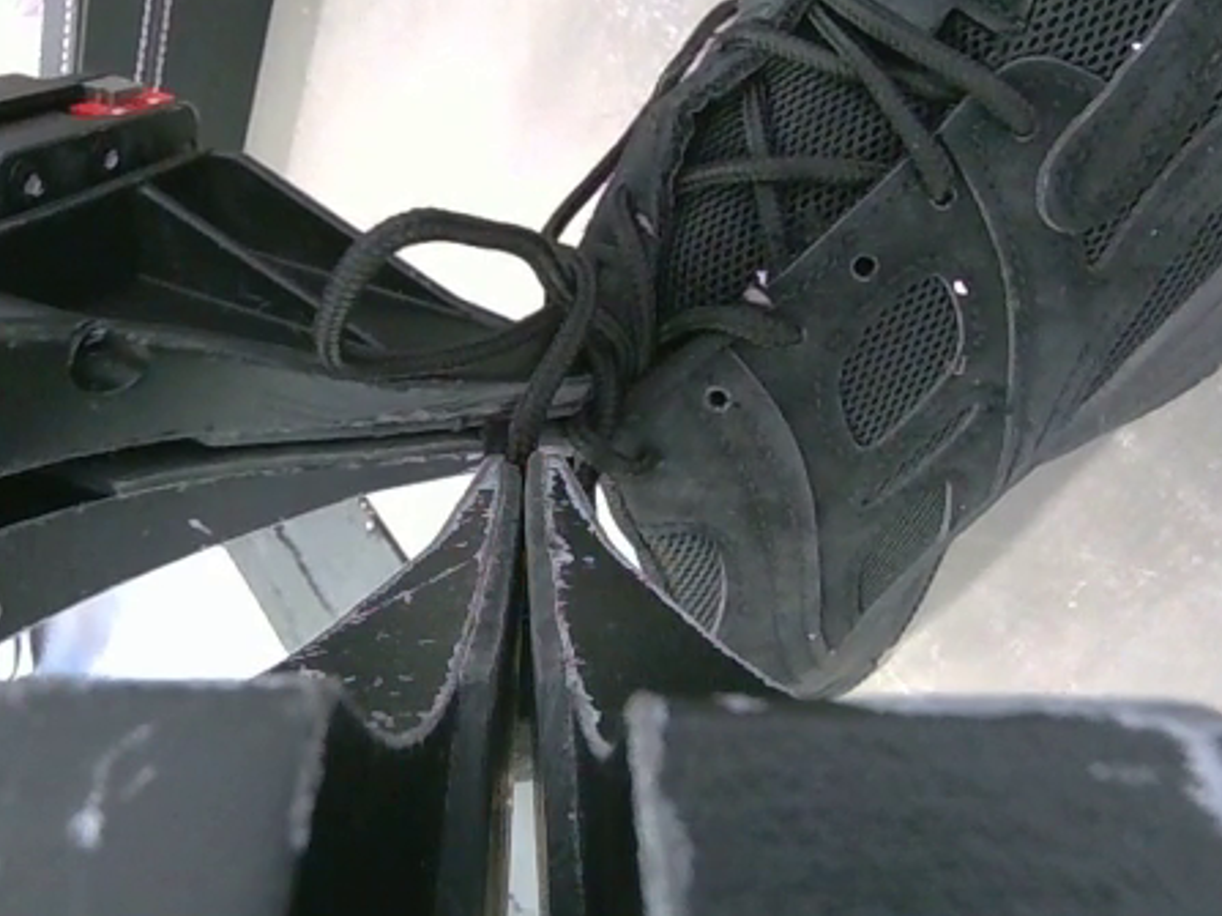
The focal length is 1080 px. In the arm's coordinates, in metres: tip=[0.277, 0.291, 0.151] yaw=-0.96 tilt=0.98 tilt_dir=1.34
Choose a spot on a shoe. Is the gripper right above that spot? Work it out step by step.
Shoe: pixel (1073, 77)
Spot straight below the gripper: (676, 427)
Gap right in the image: about 0.045 m
Gap up in the image: about 0.055 m
Image right, in the arm's axes = (cos(yaw), sin(yaw)) = (cos(-0.96), sin(-0.96)) = (0.574, -0.819)
Image up, in the arm's axes = (-sin(yaw), cos(yaw)) = (0.819, 0.574)
Move = gap right * image right + gap up * image up = 0.045 * (0.574, -0.819) + 0.055 * (0.819, 0.574) = (0.071, -0.005) m
Goal = tip + move = (0.277, 0.291) + (0.071, -0.005) = (0.348, 0.286) m
Distance to move = sqrt(0.071^2 + (-0.005)^2) = 0.071 m
Lined up (within 0.02 m)? 0.071 >= 0.02, so no
